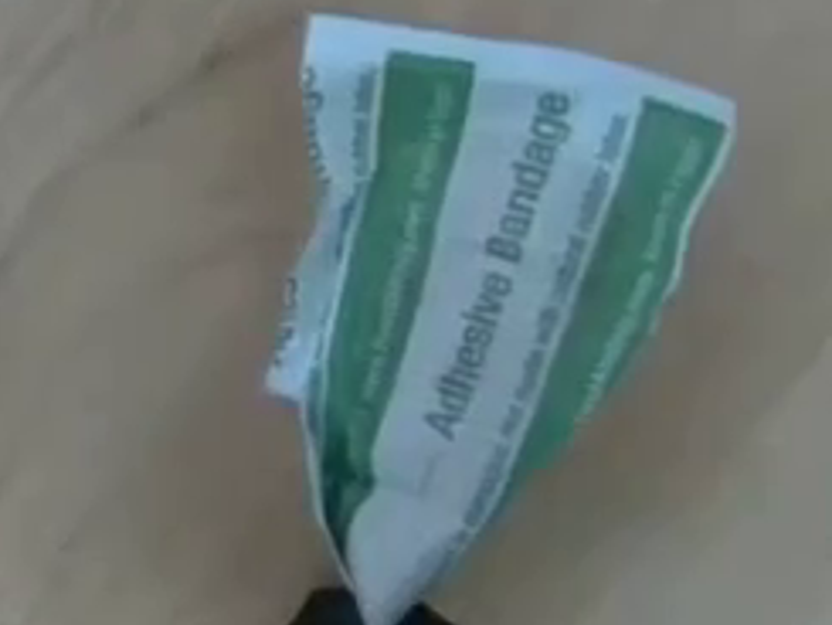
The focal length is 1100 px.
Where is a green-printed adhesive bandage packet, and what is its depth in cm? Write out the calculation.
Position in the image: (497, 259)
Edge pixels: (447, 571), (525, 47)
Apparent size = √((525 - 447)² + (571 - 47)²) = 530 px
Actual size ≈ 4.3 cm
Depth = focal length · actual size / apparent size = 1100 · 4.3 / 530 = 8.9 cm
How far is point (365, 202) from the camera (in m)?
0.086
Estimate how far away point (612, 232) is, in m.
0.087
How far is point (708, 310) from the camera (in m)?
0.097
